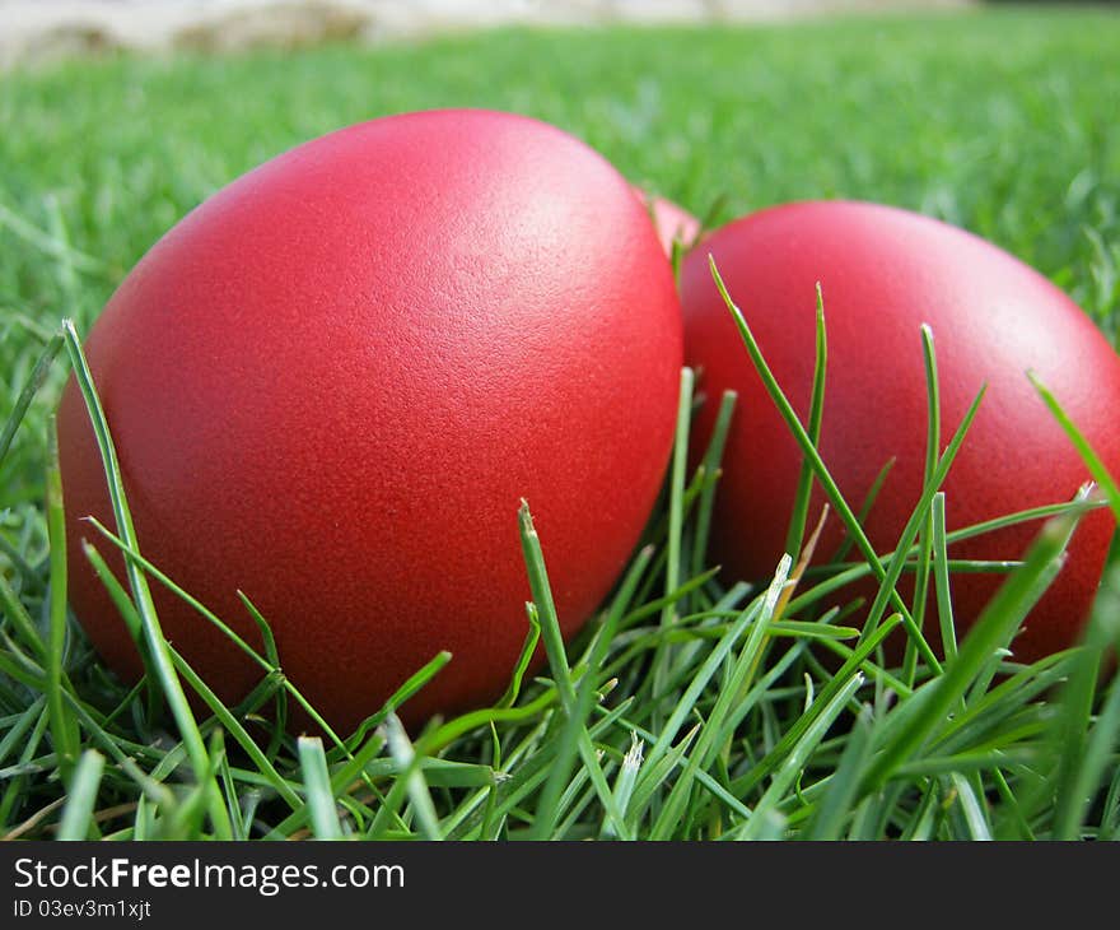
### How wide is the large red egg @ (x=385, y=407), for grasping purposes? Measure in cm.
~4.3 centimeters

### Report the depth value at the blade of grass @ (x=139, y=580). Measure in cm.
~11.9 centimeters

